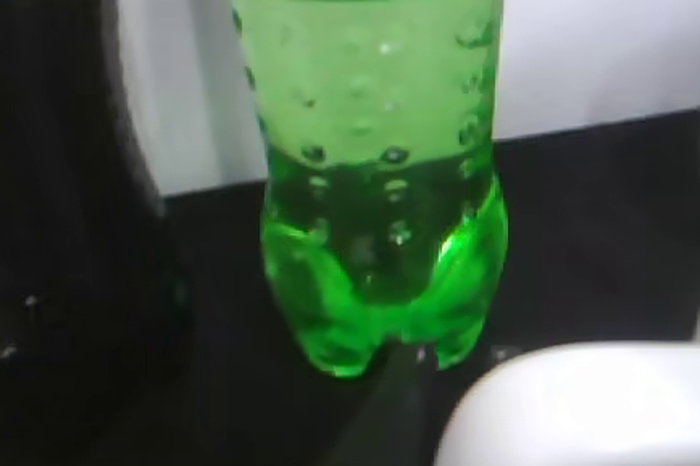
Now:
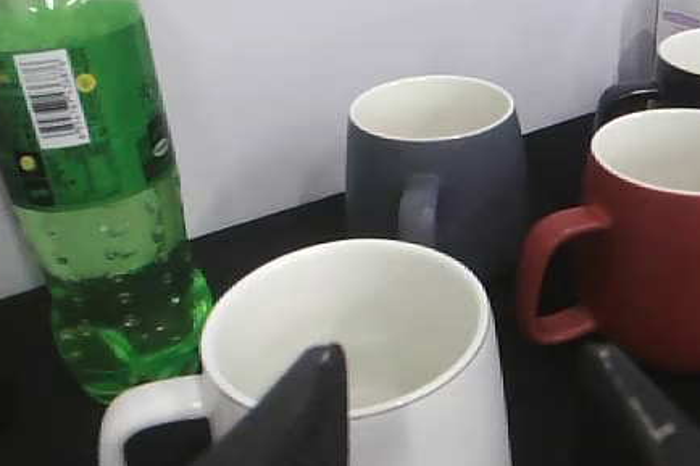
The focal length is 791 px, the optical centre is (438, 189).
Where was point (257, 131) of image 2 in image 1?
[553, 3]
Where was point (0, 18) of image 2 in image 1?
out of view
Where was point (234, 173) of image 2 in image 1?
[511, 63]
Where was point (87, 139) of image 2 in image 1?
out of view
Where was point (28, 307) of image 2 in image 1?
[214, 210]
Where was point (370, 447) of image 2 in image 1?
out of view
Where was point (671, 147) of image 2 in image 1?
out of view
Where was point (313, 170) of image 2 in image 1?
[615, 77]
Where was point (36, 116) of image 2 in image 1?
out of view
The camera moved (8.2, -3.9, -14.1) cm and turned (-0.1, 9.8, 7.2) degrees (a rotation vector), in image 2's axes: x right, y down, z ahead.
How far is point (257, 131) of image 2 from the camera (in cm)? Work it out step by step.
In image 1: (553, 3)
Lens distortion: small
Corrected for the turn = (553, 3) rotated by (0.1, -9.8, -7.2) degrees = (393, -1)
Shift in x = 393 − 257 = 136 px
Pixels from centre = 393 − 438 = -45 px
Depth = (focal length × move right − pixels from centre × move ahead) ÷ shift = (791 × 8.2 − (-45) × (-14.1)) ÷ 136 = (6486.2 − 634.5) ÷ 136 = 5851.7 ÷ 136 = 43.0 cm
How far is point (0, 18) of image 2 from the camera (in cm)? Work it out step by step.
In image 1: out of view, so can't triangulate
Depth ≈ 25.6 cm
